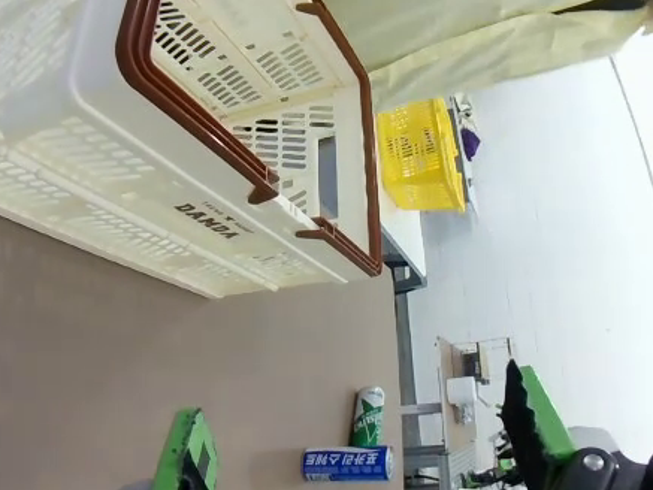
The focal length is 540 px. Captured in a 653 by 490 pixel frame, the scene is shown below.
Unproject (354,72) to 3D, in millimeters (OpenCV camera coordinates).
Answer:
(33, -199, 602)

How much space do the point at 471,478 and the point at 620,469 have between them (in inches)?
119.98

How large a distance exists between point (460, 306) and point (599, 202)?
4.985 feet

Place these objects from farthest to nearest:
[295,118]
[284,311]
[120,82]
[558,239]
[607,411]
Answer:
[558,239]
[607,411]
[284,311]
[295,118]
[120,82]

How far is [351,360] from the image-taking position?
102.0 centimetres

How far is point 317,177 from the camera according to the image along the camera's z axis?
0.61 meters

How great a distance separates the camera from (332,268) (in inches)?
19.21

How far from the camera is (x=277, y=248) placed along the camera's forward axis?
44.2 cm

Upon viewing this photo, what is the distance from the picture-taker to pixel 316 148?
2.053 feet

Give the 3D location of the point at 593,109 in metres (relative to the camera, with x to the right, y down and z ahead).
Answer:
(2.416, -1.242, 4.404)

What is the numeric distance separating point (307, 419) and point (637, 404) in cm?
390.8

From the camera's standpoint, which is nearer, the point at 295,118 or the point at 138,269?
the point at 138,269

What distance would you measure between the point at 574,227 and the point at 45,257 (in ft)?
14.78

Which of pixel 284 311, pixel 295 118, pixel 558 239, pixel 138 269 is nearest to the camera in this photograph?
pixel 138 269

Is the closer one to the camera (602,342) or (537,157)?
(602,342)

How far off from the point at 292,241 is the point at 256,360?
314 millimetres

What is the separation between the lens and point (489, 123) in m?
4.86

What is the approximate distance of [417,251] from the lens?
5.789 ft

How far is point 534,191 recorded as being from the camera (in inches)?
177.35

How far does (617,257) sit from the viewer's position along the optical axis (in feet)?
13.18

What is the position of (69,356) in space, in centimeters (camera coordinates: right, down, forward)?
(-21.2, 9.0, 40.7)

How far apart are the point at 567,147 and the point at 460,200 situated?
11.421 ft

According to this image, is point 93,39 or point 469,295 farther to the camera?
point 469,295
